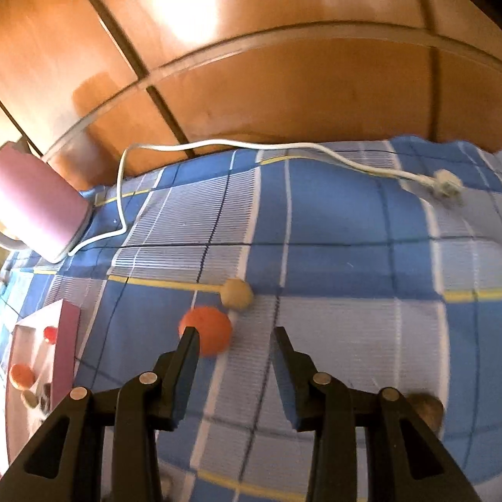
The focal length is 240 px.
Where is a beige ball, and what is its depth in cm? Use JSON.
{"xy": [236, 292], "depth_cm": 18.2}
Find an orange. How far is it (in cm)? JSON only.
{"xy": [214, 328], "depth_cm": 16.1}
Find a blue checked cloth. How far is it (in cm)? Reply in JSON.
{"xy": [399, 286], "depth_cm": 15.2}
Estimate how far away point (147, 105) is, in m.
0.285
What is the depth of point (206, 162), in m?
0.311
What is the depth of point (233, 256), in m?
0.221
